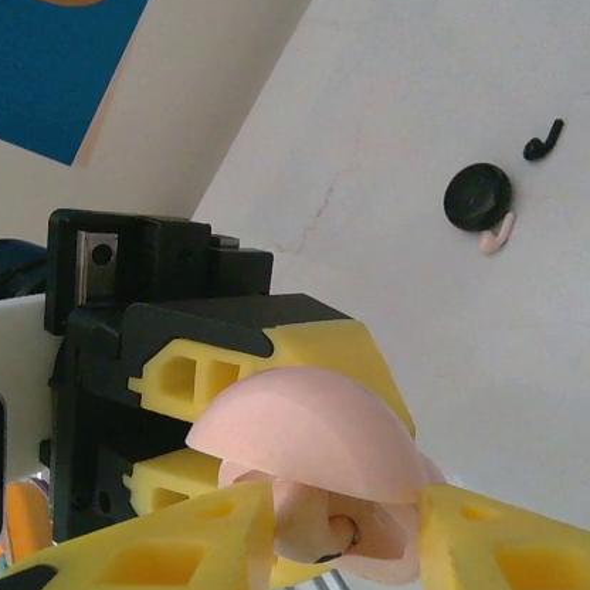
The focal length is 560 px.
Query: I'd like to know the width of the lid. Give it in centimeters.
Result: 1.9
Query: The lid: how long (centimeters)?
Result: 3.7
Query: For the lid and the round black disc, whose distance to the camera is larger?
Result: round black disc
